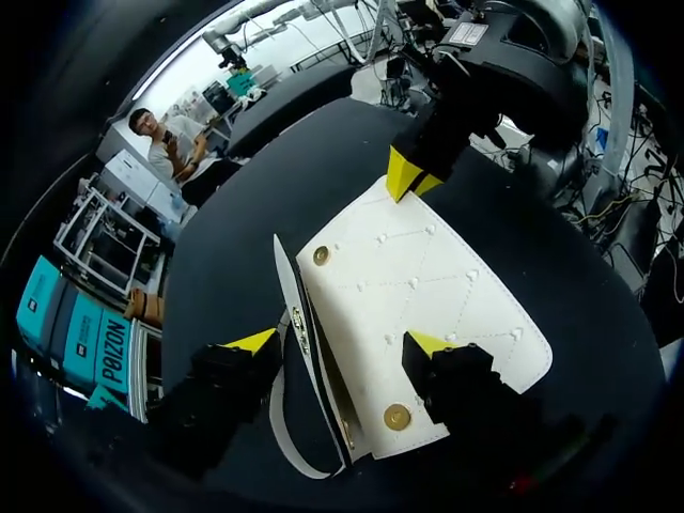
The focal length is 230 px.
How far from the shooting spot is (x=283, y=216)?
342 mm

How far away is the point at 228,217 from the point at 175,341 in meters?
0.29

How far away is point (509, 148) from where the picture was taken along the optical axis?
1.06 m

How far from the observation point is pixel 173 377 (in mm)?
296

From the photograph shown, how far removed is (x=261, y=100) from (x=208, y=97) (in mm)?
3246

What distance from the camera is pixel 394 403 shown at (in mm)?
109

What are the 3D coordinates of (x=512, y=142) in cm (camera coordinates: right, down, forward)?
(118.2, -77.2, 108.9)

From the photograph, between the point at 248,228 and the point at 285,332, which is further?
the point at 248,228

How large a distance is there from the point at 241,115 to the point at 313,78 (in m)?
0.79

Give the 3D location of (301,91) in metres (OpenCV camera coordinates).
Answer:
(-0.180, -0.740, 0.824)

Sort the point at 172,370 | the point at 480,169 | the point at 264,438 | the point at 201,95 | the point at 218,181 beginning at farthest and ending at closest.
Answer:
the point at 201,95
the point at 218,181
the point at 172,370
the point at 480,169
the point at 264,438

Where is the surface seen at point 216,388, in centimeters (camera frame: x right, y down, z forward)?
(-4.4, 4.8, 6.1)

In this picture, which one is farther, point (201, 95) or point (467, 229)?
point (201, 95)

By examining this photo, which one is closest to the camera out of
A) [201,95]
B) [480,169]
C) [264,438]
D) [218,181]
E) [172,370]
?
[264,438]

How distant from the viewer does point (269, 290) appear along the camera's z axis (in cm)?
27.7

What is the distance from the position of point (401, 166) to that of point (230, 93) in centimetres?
481.6

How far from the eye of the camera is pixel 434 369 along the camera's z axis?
6.8 centimetres

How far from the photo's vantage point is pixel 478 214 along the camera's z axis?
195 mm

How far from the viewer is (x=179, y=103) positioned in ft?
9.58

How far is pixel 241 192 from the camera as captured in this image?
486mm

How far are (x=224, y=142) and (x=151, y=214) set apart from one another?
2119mm

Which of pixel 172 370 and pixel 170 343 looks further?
pixel 170 343

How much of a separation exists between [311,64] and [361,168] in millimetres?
4908
